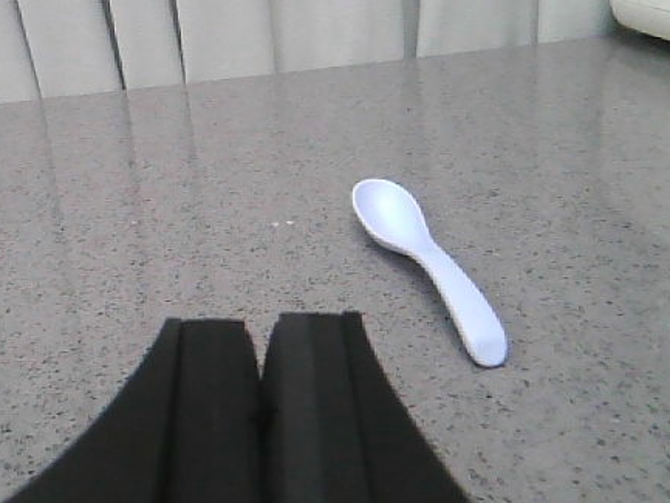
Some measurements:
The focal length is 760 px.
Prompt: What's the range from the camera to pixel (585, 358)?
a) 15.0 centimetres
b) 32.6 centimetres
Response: b

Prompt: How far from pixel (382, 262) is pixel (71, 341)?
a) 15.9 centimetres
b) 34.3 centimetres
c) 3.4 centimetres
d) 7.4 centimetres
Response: a

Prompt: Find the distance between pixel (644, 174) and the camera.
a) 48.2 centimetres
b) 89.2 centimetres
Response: a

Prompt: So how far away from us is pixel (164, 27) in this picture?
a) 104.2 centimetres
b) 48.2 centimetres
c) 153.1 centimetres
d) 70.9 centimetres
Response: d

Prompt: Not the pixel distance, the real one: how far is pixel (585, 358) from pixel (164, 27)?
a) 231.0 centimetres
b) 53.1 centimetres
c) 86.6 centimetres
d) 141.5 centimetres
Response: b

